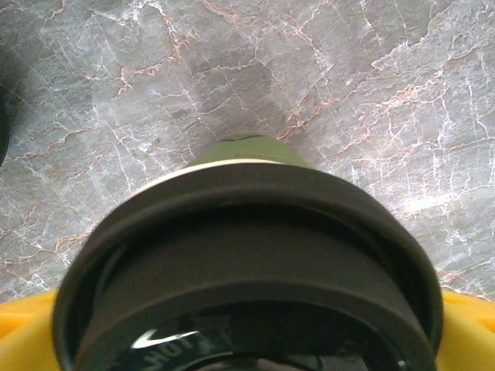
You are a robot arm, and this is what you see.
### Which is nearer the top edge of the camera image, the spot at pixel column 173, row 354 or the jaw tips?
The jaw tips.

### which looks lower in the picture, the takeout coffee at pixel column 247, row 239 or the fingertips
The fingertips.

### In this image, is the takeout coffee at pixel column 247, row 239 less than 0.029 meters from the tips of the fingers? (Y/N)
N.

